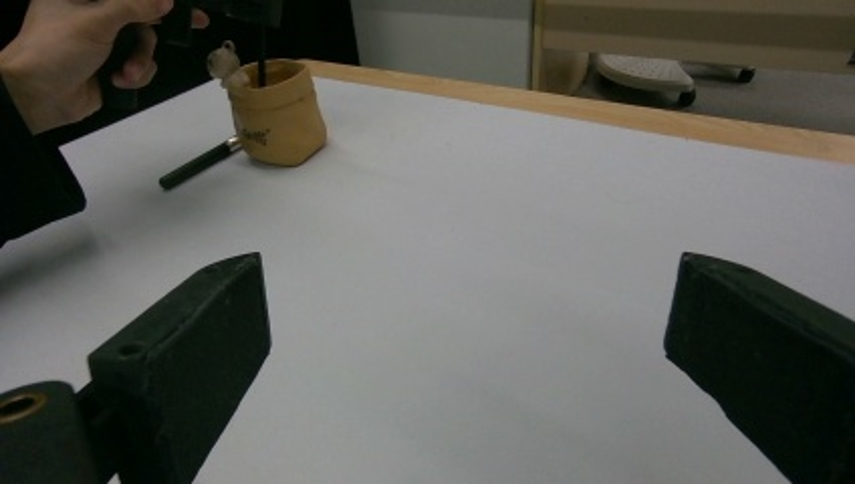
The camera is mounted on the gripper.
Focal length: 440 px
- Could you tell me the width of the tan cup? In cm, please. Leave out the unit.
= 8
- How far back from the lens is the tan cup? In cm, please. Leave out the unit.
= 38
